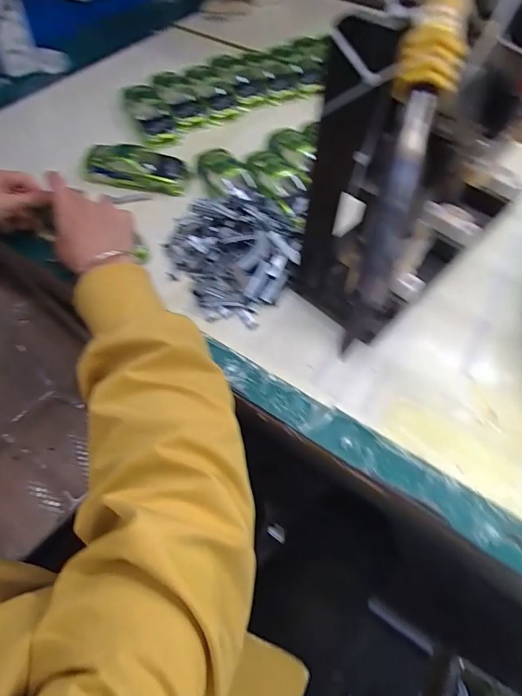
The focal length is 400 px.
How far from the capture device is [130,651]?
161 mm

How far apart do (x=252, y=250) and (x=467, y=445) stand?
0.889ft

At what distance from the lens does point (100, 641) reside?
0.16 metres

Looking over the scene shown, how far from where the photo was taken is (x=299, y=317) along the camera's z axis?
40.1 centimetres

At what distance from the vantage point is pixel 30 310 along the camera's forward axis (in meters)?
0.64

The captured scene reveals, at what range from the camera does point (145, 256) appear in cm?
43.0

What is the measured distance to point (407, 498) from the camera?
311 millimetres

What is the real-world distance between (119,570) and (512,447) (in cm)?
31.4

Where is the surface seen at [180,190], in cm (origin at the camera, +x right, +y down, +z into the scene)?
(-10.0, -19.7, 49.8)

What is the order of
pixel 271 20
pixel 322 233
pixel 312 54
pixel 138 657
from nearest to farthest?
pixel 138 657, pixel 322 233, pixel 312 54, pixel 271 20

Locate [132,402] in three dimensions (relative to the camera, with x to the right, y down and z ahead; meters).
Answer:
(-0.087, 0.037, 0.271)

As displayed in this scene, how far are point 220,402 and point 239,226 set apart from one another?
21.7cm

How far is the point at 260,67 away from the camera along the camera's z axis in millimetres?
634

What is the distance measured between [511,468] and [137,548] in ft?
0.97

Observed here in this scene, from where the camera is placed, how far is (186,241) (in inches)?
17.09

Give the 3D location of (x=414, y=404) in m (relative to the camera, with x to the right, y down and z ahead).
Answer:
(0.135, 0.049, 0.351)

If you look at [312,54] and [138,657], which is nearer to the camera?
[138,657]

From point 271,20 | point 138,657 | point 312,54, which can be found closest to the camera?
point 138,657

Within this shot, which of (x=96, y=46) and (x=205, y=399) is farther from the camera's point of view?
(x=96, y=46)

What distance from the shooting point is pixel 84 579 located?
0.638 ft

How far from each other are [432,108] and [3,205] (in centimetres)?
39.6

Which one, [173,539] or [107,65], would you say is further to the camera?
[107,65]

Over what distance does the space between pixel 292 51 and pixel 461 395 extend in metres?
0.60
